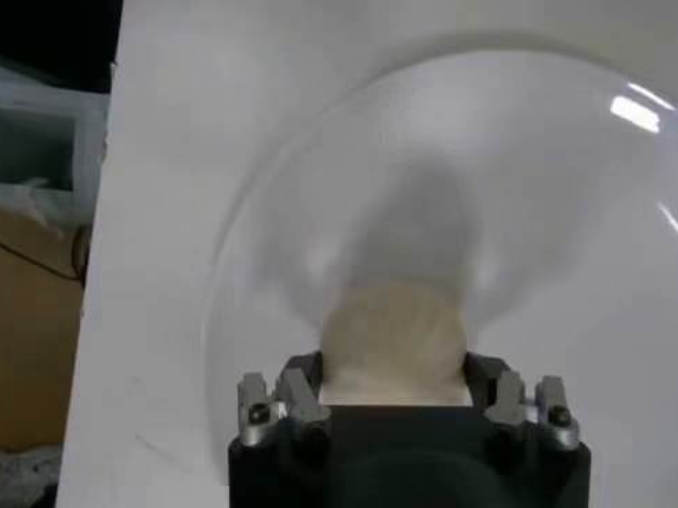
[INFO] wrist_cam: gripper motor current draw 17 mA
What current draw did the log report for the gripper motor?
The log reported a gripper motor current draw of 17 mA.
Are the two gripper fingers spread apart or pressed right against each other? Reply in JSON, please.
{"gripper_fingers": "spread apart"}
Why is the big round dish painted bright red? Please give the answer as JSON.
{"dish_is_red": false, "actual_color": "white"}
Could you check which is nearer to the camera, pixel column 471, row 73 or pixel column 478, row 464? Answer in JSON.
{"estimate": "pixel column 478, row 464"}
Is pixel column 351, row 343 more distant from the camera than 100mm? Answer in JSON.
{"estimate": true}
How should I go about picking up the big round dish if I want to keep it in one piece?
Hold it by the rim with both hands and keep it level, since it could chip or crack if dropped.
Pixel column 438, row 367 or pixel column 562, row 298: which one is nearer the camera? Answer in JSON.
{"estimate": "pixel column 438, row 367"}
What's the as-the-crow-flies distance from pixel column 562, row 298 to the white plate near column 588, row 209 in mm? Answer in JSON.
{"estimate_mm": 53}
